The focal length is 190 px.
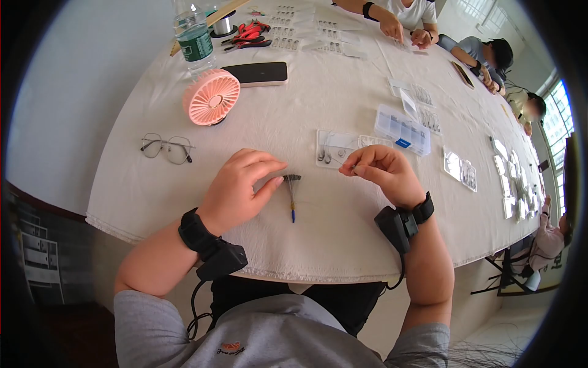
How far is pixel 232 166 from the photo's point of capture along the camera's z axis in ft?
0.71

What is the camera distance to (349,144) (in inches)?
12.03

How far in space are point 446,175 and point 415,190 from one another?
0.20 m

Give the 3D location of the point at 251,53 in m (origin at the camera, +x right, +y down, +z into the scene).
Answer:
(-0.099, -0.303, 0.370)

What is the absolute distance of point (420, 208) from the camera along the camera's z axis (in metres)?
0.21

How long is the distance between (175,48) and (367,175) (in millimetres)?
475

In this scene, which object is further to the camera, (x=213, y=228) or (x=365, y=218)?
(x=365, y=218)

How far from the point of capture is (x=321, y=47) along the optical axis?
394 millimetres

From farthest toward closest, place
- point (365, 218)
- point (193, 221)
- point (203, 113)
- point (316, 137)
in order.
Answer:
1. point (316, 137)
2. point (365, 218)
3. point (203, 113)
4. point (193, 221)

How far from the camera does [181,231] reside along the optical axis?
0.633 ft

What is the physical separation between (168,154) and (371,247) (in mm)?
374

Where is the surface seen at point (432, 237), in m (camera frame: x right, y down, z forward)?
(0.196, 0.079, 0.199)

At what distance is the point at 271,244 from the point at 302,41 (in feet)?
1.58

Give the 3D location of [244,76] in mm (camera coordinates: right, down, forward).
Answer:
(-96, -209, 329)

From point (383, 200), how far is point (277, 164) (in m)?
0.18

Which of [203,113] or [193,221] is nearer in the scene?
[193,221]

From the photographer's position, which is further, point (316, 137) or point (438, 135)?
point (438, 135)

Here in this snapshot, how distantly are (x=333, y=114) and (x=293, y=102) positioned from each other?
0.08 m

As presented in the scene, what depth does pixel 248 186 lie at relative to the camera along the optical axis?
0.21m

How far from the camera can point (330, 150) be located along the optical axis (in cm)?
30.1

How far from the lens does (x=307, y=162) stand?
0.961 ft

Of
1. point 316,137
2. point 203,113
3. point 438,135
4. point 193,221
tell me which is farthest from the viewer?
point 438,135

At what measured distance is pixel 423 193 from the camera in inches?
8.32
